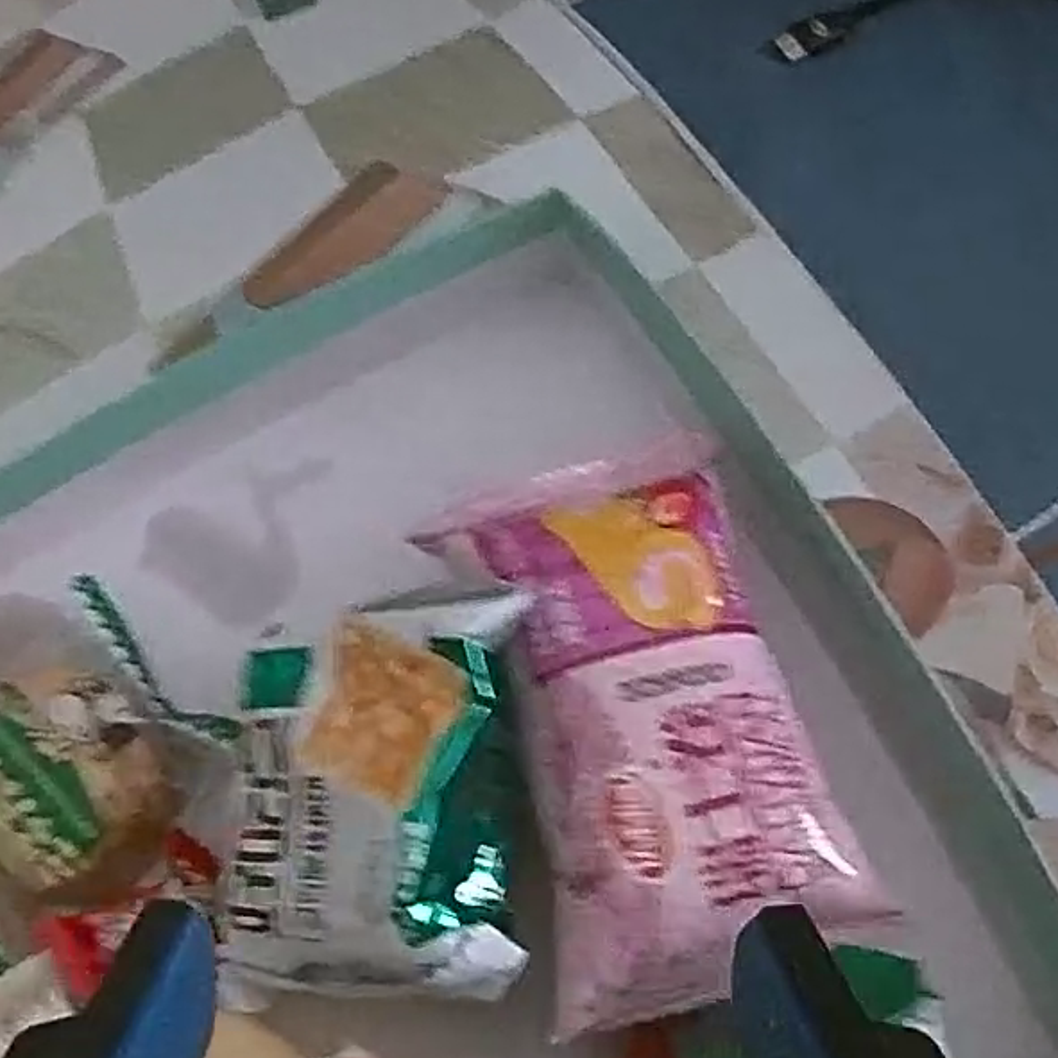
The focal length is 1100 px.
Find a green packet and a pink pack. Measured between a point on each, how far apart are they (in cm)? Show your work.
Green packet: pixel (369, 876), depth ≈ 17.6 cm
Pink pack: pixel (677, 779), depth ≈ 17.4 cm
Offset across the image ≈ 5.2 cm
Depth offset = 17.6 - 17.4 = 0.2 cm
Straight-line distance = sqrt(offset across the image^2 + depth offset^2) = sqrt(5.2^2 + 0.2^2) = 5.2 cm
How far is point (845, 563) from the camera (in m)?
0.193
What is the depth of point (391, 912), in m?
0.172
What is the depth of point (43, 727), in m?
0.218
